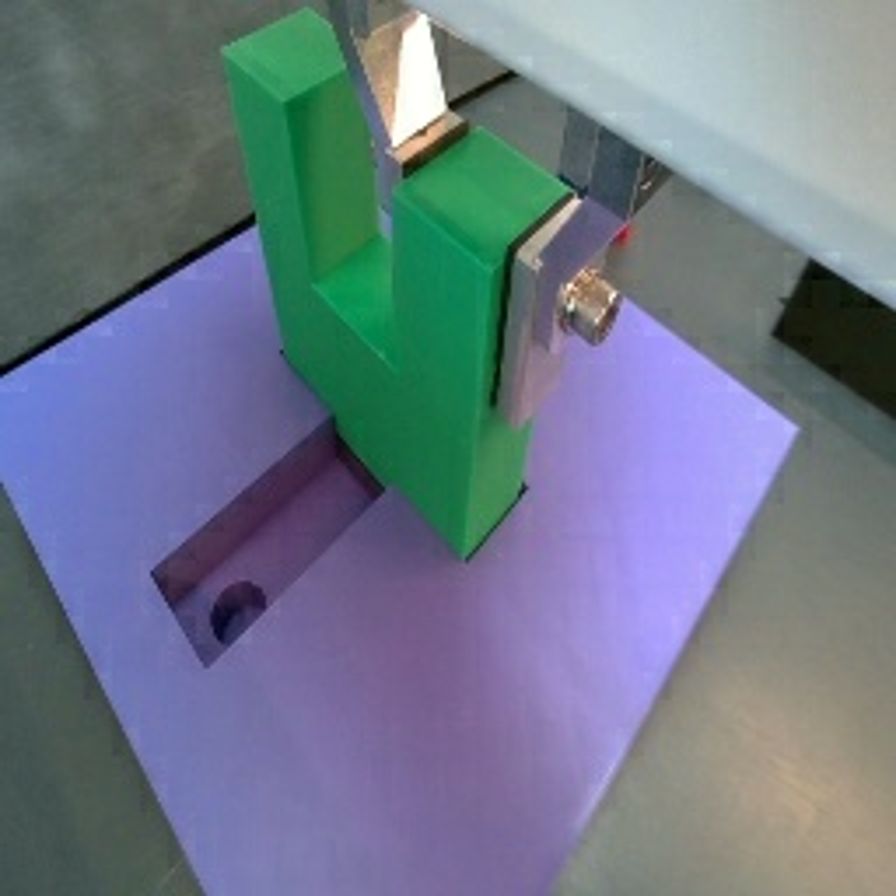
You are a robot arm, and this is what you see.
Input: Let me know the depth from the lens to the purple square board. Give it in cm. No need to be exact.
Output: I'd estimate 16 cm.
